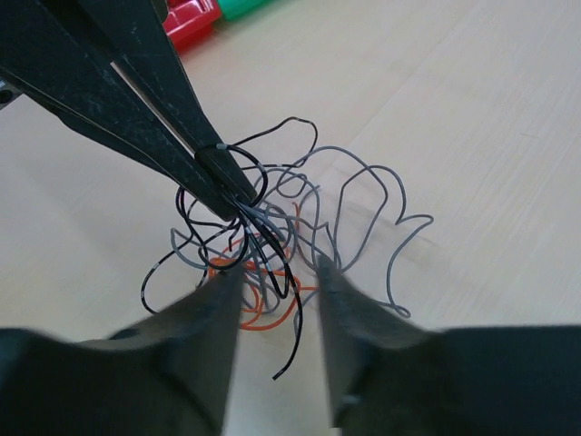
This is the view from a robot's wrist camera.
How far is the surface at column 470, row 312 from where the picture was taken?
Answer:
8.4in
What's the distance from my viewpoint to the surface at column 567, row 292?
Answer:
8.3in
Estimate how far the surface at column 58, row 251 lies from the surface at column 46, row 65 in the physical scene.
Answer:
10.1in
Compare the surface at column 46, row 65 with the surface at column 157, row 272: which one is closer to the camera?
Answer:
the surface at column 46, row 65
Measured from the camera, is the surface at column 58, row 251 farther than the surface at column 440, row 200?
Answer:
yes
